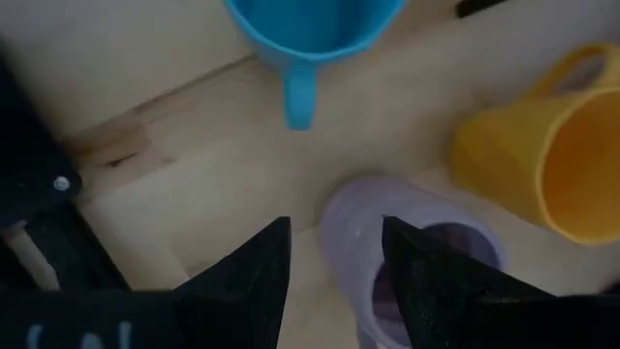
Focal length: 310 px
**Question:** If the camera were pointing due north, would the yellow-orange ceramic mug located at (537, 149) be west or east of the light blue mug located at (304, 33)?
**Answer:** east

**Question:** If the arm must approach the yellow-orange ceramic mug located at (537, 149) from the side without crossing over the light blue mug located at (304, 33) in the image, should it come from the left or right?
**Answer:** right

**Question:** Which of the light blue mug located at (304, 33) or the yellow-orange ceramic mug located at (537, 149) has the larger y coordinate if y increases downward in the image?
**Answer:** the yellow-orange ceramic mug

